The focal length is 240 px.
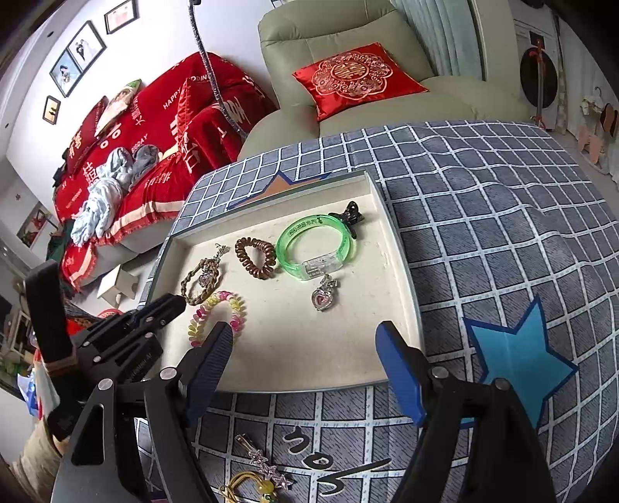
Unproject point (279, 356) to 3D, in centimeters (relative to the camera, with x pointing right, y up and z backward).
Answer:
(-2.0, -7.9, -19.4)

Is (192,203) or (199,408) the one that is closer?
(199,408)

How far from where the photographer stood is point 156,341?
0.142 meters

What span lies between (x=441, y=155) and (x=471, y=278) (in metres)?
0.192

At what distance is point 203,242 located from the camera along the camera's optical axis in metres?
0.328

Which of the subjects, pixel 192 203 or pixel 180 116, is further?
pixel 180 116

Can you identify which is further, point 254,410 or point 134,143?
point 134,143

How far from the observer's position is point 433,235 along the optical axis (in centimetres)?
20.7

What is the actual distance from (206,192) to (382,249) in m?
0.363

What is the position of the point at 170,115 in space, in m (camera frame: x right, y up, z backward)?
(-0.849, 0.951, -1.129)

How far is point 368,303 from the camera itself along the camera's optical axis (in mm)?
194

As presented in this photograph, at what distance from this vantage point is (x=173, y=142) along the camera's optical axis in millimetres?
1220

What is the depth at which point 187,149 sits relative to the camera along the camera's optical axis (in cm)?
75.0

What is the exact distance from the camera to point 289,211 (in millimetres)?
288

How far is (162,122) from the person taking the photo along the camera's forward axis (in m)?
1.152

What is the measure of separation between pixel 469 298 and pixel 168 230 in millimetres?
1299

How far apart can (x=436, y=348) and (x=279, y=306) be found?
0.472 ft

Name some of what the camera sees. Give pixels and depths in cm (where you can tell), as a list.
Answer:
- red-covered sofa (154, 128): 116.7 cm
- black clip (350, 216): 23.3 cm
- green armchair (348, 35)
- yellow hair tie (247, 487)
- star hair clip (267, 467): 13.8 cm
- cream tray (398, 271)
